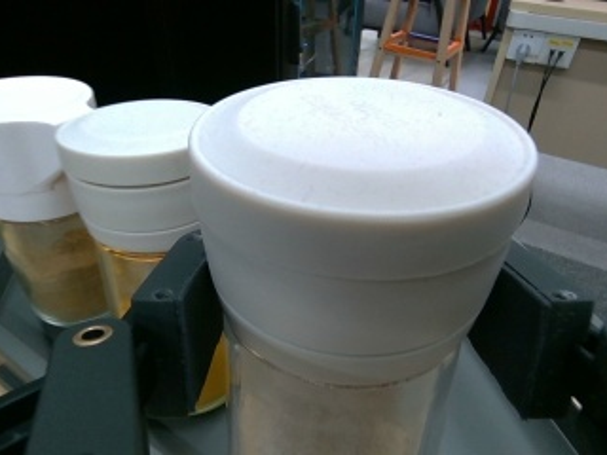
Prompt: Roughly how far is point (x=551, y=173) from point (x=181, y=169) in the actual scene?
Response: 90 in.

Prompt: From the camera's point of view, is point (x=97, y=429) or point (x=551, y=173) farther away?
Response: Point (x=551, y=173).

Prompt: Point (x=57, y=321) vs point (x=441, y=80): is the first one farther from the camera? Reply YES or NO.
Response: NO.

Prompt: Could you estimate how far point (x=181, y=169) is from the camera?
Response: 5 in.

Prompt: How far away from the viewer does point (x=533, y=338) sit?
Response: 3 in.

